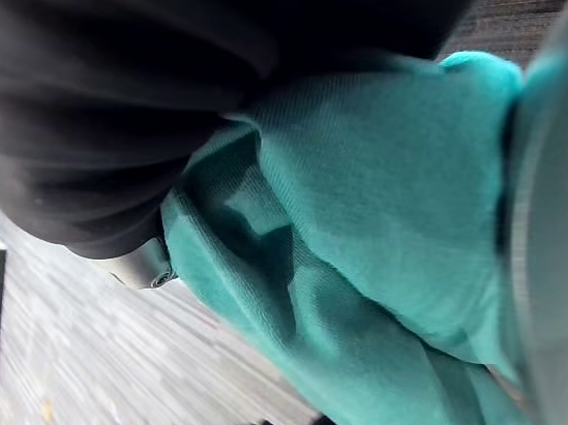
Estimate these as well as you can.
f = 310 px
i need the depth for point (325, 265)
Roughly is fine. about 3 in
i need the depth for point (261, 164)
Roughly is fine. about 3 in
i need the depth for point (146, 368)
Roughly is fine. about 41 in
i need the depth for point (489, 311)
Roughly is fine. about 3 in
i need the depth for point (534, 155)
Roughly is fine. about 3 in
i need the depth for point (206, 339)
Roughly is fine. about 36 in
